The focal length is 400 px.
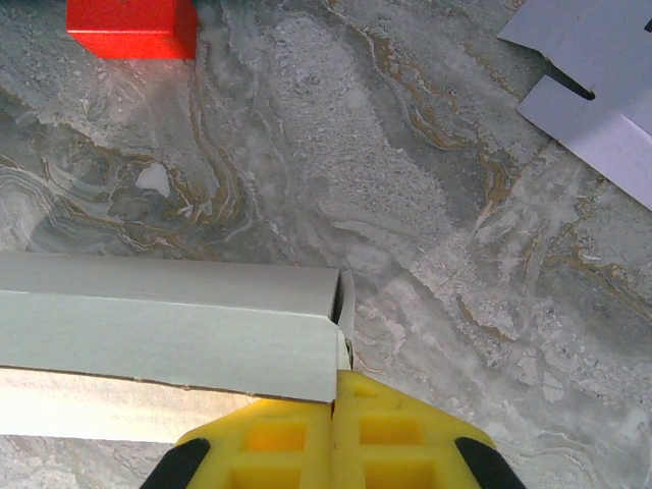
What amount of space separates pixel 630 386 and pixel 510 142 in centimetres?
15.0

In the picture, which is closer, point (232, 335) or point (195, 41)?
point (232, 335)

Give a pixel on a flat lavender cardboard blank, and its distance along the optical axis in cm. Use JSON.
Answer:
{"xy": [601, 92], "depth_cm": 21.0}

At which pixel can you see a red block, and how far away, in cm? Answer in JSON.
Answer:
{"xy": [132, 28], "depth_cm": 20.7}

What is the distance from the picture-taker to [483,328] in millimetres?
222

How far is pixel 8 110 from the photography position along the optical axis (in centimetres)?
24.1

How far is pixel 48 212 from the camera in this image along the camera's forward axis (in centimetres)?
23.7

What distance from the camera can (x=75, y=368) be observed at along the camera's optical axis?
86 mm

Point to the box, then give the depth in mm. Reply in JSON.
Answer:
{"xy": [173, 331], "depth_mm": 87}

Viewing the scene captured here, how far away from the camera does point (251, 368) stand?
0.081 metres

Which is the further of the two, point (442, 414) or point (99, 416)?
point (99, 416)

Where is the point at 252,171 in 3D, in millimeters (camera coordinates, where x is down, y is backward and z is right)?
(-43, -232, -44)

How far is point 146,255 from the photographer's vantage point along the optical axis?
0.233 m

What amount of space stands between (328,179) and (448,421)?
0.176m

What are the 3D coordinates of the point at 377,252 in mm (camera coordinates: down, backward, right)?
(4, -227, 28)

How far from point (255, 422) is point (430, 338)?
16.9 centimetres

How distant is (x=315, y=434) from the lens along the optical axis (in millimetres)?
66

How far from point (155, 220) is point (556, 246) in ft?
0.757

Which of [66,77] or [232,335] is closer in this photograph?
[232,335]

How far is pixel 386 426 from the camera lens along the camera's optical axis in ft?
0.235
